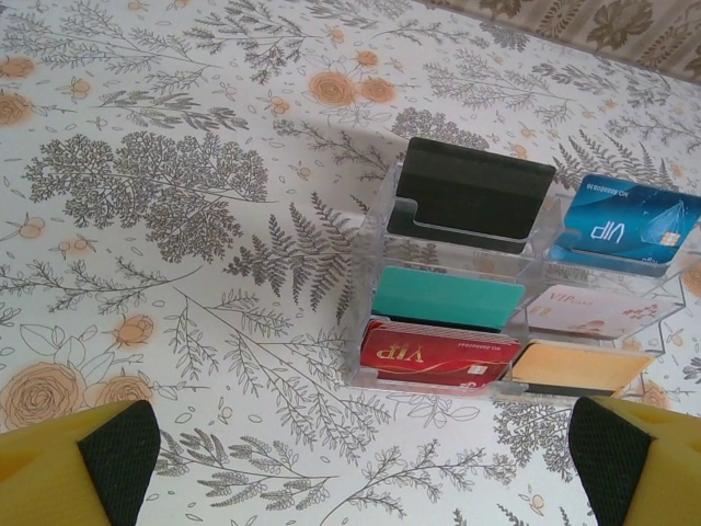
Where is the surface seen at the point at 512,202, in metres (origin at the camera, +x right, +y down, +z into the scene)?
(0.088, -0.034, 0.236)

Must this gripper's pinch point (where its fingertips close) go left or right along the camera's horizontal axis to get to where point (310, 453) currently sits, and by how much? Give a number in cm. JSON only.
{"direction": "left", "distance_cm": 2.7}

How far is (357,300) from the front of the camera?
29.3 centimetres

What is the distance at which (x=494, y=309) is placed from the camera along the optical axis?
250mm

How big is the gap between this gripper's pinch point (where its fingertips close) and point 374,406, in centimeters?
18.2

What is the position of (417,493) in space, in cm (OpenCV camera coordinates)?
(3.8, 13.7, 25.2)

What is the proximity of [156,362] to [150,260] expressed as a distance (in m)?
0.066

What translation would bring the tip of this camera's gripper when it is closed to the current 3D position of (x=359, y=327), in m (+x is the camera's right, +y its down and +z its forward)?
(0.001, 0.003, 0.156)

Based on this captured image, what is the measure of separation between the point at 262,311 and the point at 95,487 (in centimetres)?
20.2

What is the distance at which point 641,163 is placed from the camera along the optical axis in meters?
0.425

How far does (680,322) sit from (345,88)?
1.139 ft

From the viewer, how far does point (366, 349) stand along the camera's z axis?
9.56 inches

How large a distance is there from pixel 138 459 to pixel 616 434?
93 millimetres

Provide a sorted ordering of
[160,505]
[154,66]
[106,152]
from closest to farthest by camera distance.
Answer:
1. [160,505]
2. [106,152]
3. [154,66]

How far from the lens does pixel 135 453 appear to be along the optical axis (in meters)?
0.086

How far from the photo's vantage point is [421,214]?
0.234 meters

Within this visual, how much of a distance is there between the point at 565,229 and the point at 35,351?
31.1 centimetres

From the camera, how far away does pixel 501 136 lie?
39.4 cm

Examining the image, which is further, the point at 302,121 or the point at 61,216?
the point at 302,121

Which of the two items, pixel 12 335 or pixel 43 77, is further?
pixel 43 77

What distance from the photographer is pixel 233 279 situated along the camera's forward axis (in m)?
0.279

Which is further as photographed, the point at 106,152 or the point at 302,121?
the point at 302,121

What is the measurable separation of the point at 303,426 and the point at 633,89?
505mm

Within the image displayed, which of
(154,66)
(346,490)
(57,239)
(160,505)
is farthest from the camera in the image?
(154,66)

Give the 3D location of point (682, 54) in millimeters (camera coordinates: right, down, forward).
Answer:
(401, -255, 516)

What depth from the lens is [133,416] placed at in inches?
3.36

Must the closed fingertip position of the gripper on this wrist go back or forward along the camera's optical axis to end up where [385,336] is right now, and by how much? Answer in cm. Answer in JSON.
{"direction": "forward", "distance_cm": 14.4}
